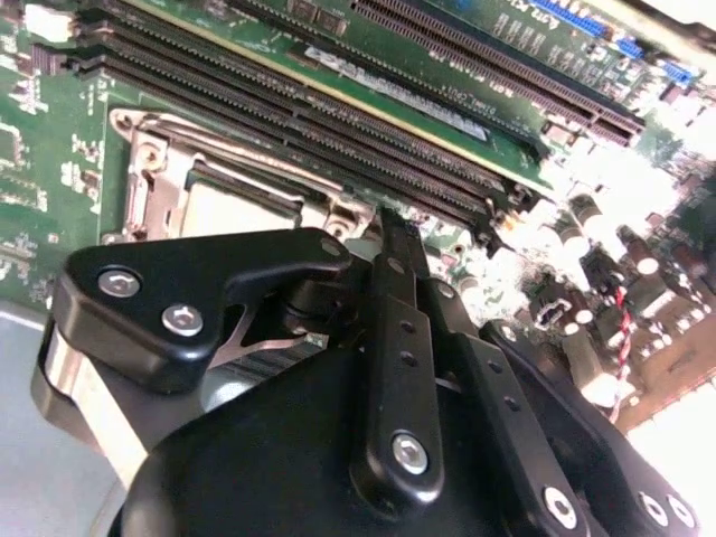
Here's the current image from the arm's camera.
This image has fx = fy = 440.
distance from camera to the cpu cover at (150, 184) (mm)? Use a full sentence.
The range from the camera to the cpu cover at (150, 184) is 159mm.
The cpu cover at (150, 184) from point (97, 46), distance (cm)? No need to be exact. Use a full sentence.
Between the cpu cover at (150, 184) and point (97, 46), the distance is 5cm.
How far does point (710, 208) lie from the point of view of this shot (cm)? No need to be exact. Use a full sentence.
In camera coordinates, point (710, 208) has a depth of 15cm.
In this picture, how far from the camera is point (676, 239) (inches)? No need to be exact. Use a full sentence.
Relative to the camera, point (676, 239) sits at a depth of 6in.
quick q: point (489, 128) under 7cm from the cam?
no
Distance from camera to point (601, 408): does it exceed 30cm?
no
